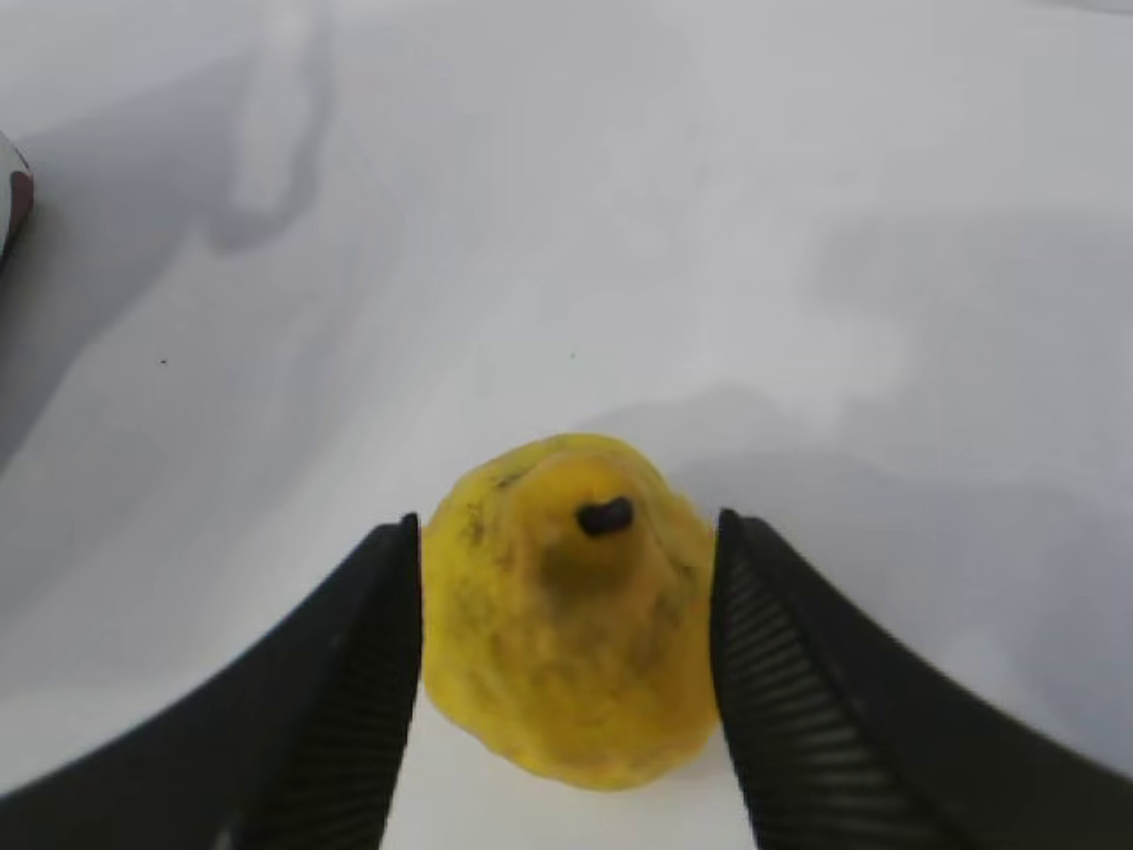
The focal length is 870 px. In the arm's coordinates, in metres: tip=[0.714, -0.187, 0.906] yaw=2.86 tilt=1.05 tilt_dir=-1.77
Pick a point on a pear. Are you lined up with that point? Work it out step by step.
Pear: pixel (570, 620)
Spot straight below the gripper: (589, 659)
Gap right in the image: about -0.002 m
Gap up in the image: about 0.005 m
Image right, in the arm's axes = (cos(yaw), sin(yaw)) = (cos(2.86), sin(2.86)) = (-0.961, 0.278)
Image up, in the arm's axes = (-sin(yaw), cos(yaw)) = (-0.278, -0.961)
Move = gap right * image right + gap up * image up = -0.002 * (-0.961, 0.278) + 0.005 * (-0.278, -0.961) = (0.001, -0.005) m
Target = tip + move = (0.714, -0.187) + (0.001, -0.005) = (0.715, -0.192) m
Distance to move = sqrt(0.001^2 + (-0.005)^2) = 0.005 m
Lined up (within 0.02 m)? 0.005 < 0.02, so yes
